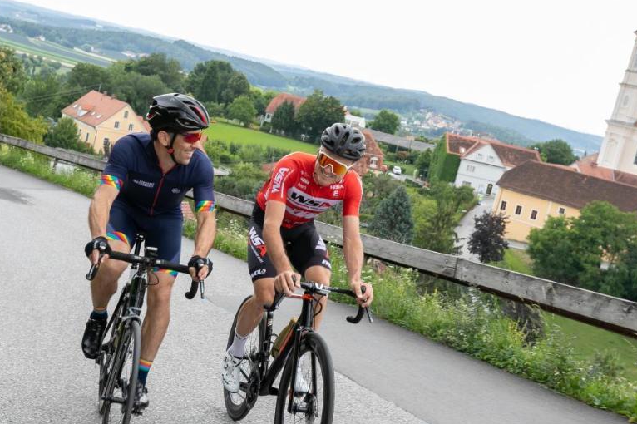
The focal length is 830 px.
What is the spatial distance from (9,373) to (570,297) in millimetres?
4621

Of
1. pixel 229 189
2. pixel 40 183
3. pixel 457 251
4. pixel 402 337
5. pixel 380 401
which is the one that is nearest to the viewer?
pixel 380 401

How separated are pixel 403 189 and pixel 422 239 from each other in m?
4.82

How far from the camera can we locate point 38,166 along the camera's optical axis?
19123mm

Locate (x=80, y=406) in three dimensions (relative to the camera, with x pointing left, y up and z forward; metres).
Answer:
(1.40, -1.14, 5.04)

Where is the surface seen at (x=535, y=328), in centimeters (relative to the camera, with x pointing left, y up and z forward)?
(-206, -111, 786)

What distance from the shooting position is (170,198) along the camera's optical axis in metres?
4.83

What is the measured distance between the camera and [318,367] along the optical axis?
166 inches

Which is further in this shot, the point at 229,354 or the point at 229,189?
the point at 229,189

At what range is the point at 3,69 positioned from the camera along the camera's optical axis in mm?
40060

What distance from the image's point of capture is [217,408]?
17.3 feet

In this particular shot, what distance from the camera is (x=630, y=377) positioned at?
7075mm

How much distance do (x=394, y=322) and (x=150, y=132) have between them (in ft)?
15.4

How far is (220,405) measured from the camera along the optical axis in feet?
17.5

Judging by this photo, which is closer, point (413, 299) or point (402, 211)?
point (413, 299)

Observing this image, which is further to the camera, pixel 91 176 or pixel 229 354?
pixel 91 176

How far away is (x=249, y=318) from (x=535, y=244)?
249 ft

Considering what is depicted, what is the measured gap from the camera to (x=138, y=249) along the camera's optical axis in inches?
197

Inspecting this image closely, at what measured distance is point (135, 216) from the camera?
4902 millimetres

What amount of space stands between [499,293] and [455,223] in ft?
221

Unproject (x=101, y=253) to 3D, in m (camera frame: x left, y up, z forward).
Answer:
(1.07, -0.21, 4.20)

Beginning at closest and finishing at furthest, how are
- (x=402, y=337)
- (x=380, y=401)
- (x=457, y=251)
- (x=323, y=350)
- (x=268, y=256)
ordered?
(x=323, y=350), (x=268, y=256), (x=380, y=401), (x=402, y=337), (x=457, y=251)

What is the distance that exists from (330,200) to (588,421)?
2.66 m
